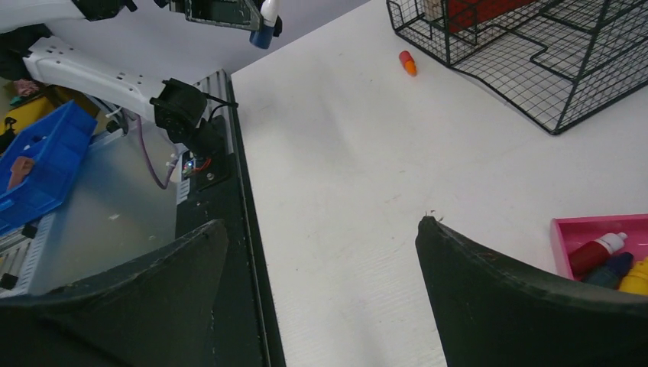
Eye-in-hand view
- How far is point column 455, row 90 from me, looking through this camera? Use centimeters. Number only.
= 52.3
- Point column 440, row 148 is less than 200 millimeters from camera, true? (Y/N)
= N
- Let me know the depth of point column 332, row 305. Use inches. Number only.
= 15.5
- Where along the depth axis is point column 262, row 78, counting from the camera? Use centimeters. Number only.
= 76.1
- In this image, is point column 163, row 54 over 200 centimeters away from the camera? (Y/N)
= N
